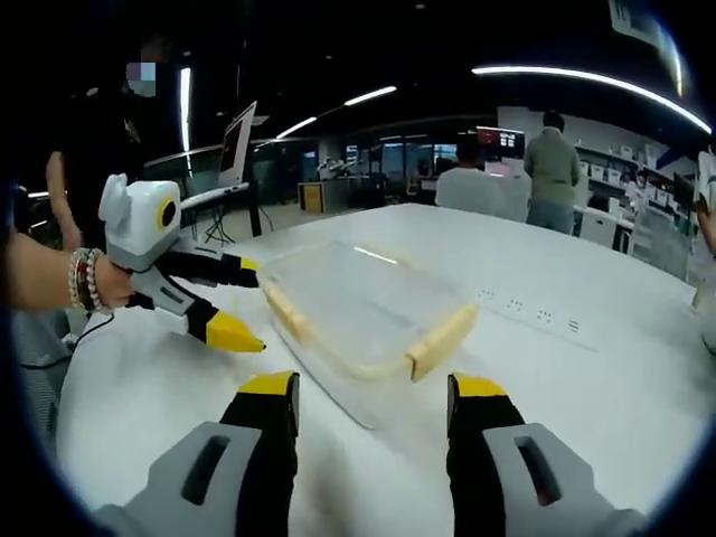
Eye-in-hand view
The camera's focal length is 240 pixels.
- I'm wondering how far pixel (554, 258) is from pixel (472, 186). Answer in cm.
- My estimate is 89 centimeters.
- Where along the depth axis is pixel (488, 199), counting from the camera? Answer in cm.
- About 109 centimeters from the camera.
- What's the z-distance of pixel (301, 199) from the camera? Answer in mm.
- About 5160 millimeters from the camera.
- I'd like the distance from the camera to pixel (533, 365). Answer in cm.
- About 16 centimeters.
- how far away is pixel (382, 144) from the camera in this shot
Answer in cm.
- About 490 centimeters from the camera.
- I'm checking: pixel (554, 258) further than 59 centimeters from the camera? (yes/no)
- No
